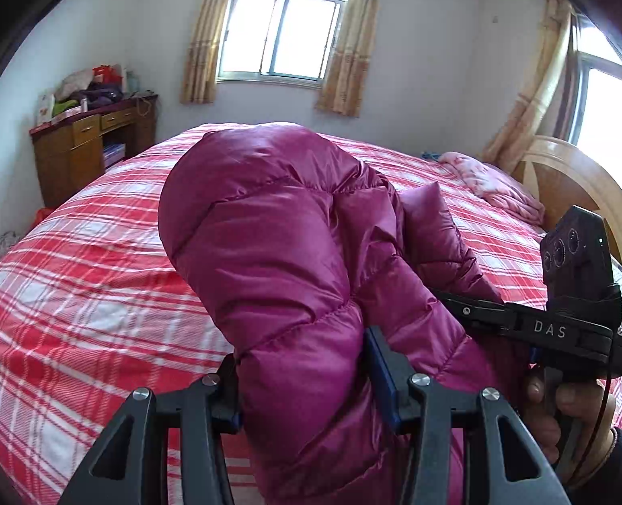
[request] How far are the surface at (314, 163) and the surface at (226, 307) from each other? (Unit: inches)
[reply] 3.6in.
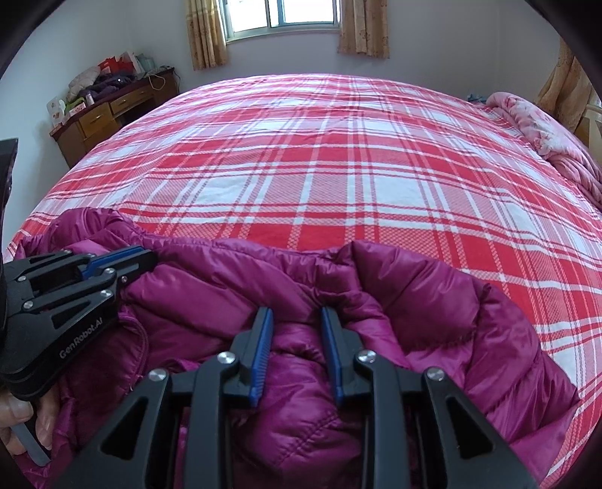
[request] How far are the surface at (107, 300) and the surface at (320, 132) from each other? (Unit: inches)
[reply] 12.0in.
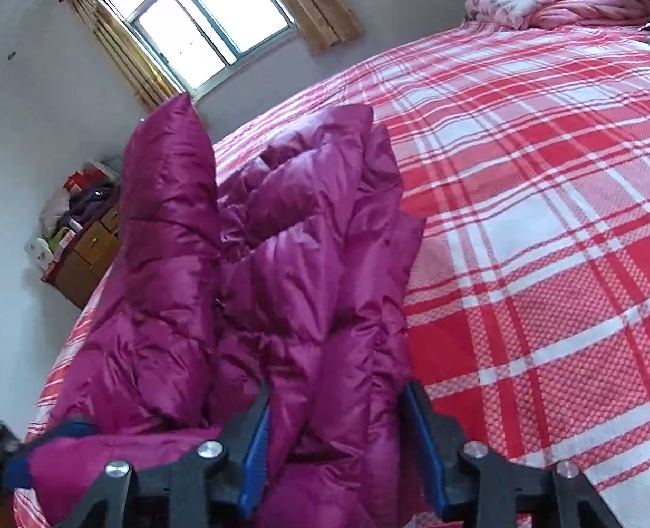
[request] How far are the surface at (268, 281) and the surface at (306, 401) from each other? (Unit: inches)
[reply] 1.8in.
